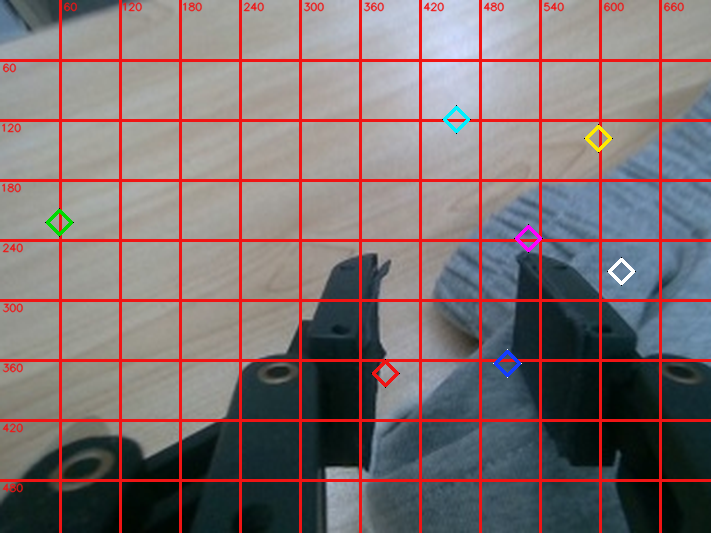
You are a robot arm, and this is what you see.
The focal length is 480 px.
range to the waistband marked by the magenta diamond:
15.4 cm
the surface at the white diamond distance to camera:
12.0 cm
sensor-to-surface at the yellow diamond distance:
18.1 cm
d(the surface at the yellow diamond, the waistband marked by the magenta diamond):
6.3 cm
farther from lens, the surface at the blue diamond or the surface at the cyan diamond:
the surface at the cyan diamond
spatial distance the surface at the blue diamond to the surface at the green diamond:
16.7 cm
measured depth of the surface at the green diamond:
18.6 cm
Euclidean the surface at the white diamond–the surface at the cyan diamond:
10.0 cm
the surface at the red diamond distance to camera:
14.4 cm
